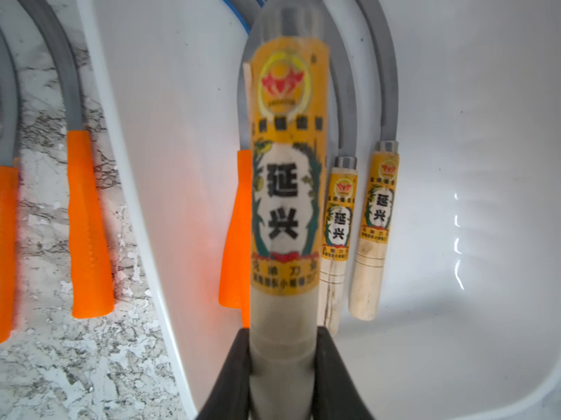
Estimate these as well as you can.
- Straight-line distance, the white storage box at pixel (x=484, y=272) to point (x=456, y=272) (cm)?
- about 1.9 centimeters
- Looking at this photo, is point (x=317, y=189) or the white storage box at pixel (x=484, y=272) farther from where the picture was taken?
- the white storage box at pixel (x=484, y=272)
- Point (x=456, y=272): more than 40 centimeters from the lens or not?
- no
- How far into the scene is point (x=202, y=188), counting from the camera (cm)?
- about 20.0 centimeters
